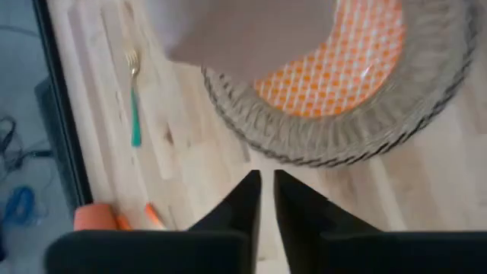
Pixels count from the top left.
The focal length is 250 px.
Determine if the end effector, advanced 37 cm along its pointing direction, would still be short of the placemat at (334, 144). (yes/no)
no
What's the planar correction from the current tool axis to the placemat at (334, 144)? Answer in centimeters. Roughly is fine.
right by 12 / down by 7
